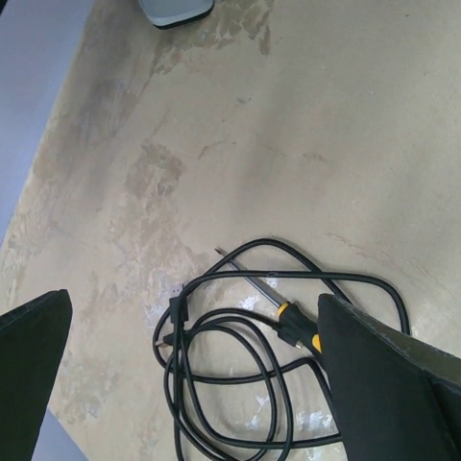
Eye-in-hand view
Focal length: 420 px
Seen from the wrist camera, the yellow-and-black screwdriver at (299, 328) is offset from the fingertips by 8 centimeters right.
Projected onto the approach axis, the distance from the fingertips to the yellow-and-black screwdriver at (299, 328) comes to 10 centimeters.
